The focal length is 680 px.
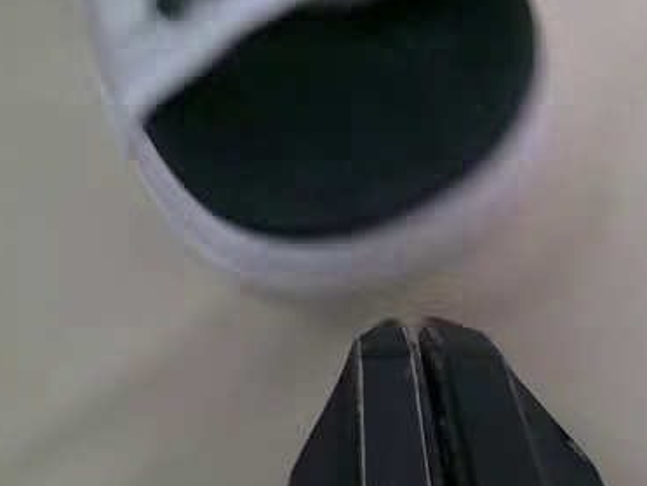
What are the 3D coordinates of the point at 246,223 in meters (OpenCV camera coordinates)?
(-0.012, -0.003, 0.110)

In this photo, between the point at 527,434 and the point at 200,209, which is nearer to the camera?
the point at 527,434

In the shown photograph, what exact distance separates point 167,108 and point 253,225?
0.107ft

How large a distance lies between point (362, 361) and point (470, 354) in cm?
1.3

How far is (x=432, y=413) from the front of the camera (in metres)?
0.070

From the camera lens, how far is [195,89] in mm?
128

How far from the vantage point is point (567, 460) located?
0.065 metres

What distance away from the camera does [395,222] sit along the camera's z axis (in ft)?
0.354

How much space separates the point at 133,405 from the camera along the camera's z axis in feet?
0.392

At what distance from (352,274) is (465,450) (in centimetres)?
5.0

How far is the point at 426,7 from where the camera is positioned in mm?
133

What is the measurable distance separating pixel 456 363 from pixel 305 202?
0.147 feet

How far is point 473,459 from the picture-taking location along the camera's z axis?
0.203 feet

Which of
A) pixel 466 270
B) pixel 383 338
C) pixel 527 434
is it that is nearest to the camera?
pixel 527 434

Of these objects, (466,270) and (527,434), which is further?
(466,270)

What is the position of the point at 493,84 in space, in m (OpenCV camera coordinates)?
(0.031, -0.028, 0.124)

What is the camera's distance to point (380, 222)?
108 millimetres

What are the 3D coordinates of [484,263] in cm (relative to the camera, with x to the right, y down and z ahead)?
(3.1, 0.4, 13.2)

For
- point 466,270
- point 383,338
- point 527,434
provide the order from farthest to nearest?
1. point 466,270
2. point 383,338
3. point 527,434

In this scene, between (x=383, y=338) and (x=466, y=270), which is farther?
(x=466, y=270)

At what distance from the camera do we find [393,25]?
13.2 centimetres

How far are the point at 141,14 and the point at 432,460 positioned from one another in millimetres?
99
